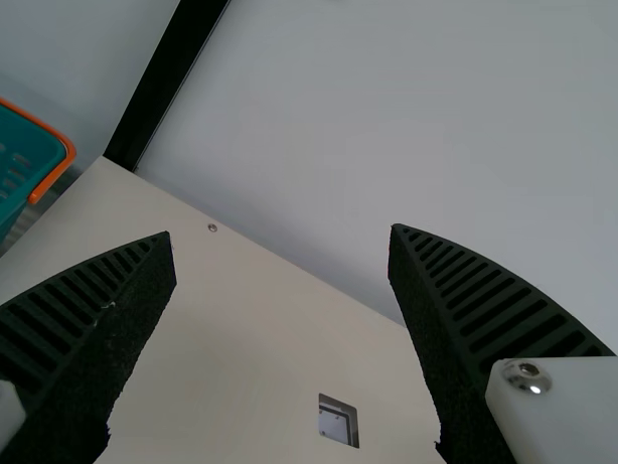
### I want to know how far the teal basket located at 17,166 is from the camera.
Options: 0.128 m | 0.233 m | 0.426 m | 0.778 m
0.426 m

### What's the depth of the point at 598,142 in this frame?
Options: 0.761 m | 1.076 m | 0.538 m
0.538 m

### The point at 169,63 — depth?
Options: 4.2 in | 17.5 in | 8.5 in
17.5 in

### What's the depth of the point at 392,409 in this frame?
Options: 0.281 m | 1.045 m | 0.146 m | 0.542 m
0.542 m

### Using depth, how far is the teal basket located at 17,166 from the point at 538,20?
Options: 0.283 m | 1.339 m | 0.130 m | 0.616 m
0.616 m

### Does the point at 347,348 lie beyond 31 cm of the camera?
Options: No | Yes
Yes

